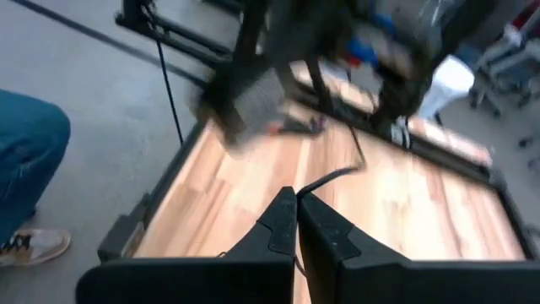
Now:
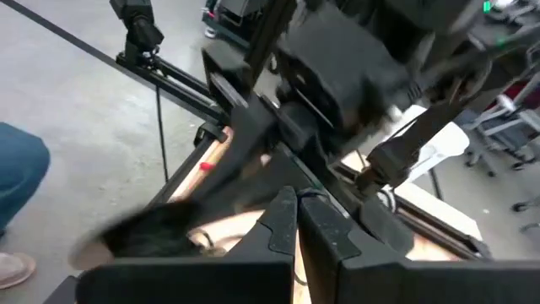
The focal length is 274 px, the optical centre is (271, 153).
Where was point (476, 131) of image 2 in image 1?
[480, 71]
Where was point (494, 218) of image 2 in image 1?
[500, 155]
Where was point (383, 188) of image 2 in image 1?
[396, 124]
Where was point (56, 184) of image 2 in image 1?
[73, 164]
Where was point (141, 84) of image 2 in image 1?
[136, 58]
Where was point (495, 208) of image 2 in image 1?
[501, 145]
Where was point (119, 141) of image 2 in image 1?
[125, 117]
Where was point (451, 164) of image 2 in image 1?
[457, 106]
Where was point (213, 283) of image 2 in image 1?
on the gripper
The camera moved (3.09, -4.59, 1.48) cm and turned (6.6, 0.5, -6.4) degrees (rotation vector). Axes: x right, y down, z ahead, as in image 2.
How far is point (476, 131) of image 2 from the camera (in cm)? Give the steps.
Same point in image 1: (480, 71)
Lens distortion: small
With the camera's turn undone = (480, 71) rotated by (-6.6, -0.5, 6.4) degrees = (478, 127)
Parallax in y = 127 - 131 = -4 px, too small to triangulate
Depth by eye ≈ 305.8 cm
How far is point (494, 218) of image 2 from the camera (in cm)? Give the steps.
Same point in image 1: (500, 155)
Lens distortion: small
With the camera's turn undone = (500, 155) rotated by (-6.6, -0.5, 6.4) degrees = (495, 212)
Parallax in y = 212 - 218 = -6 px, too small to triangulate
Depth by eye ≈ 249.2 cm
